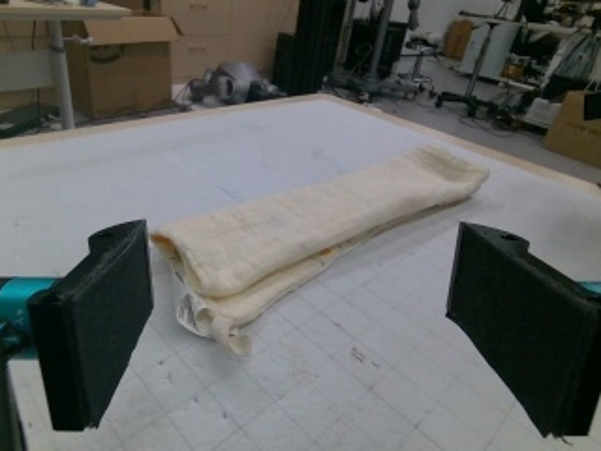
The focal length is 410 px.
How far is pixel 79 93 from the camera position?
2.11 m

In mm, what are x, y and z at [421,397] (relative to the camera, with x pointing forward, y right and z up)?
(192, 55, -79)

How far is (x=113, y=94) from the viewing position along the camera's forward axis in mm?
2152

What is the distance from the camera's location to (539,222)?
375mm

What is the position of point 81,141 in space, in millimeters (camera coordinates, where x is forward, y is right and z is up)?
(371, -211, 81)

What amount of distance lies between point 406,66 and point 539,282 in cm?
412.1

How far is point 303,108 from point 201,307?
435 mm

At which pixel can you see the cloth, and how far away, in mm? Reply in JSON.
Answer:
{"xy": [314, 226], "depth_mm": 267}

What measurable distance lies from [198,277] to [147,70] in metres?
2.37

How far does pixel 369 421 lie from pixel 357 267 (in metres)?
0.11

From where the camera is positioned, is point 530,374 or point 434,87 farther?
point 434,87

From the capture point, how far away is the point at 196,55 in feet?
9.06

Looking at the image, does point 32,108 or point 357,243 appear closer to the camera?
point 357,243

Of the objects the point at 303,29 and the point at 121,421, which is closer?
the point at 121,421

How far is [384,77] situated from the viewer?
11.984 ft

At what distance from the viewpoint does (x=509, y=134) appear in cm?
307.4

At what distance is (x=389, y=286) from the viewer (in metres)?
0.26

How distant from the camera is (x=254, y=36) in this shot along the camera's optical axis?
10.046 feet
